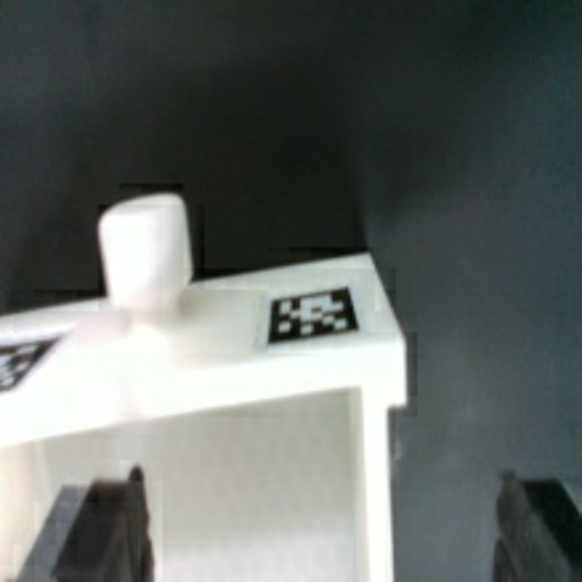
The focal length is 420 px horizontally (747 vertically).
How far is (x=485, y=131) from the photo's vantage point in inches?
4.40

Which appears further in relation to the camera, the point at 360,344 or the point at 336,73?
the point at 336,73

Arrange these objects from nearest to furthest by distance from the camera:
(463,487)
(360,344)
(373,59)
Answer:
(360,344), (373,59), (463,487)

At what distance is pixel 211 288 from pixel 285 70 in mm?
39

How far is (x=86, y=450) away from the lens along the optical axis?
132 millimetres

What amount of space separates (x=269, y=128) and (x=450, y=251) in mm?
54

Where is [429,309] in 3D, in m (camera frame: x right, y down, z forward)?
(0.040, 0.003, 0.121)

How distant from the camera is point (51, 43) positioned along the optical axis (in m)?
0.110

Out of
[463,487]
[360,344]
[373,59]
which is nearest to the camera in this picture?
[360,344]

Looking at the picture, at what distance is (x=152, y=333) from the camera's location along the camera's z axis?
99 millimetres

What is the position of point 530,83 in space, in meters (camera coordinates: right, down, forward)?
(0.062, -0.030, 0.109)

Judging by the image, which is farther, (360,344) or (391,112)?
(391,112)

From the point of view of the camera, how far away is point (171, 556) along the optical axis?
0.455ft

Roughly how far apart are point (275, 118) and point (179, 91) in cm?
2.6

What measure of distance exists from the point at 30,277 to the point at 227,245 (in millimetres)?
57

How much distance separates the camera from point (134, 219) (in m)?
0.089

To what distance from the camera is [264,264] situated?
0.120 meters

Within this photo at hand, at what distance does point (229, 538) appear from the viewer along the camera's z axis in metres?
0.137

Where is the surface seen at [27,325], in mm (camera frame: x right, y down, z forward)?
(-72, 5, 116)

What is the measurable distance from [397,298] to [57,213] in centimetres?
9.7

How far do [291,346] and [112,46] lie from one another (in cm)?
6.8

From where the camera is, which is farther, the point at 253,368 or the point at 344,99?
the point at 344,99

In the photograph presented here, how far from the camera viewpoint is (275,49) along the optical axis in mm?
109
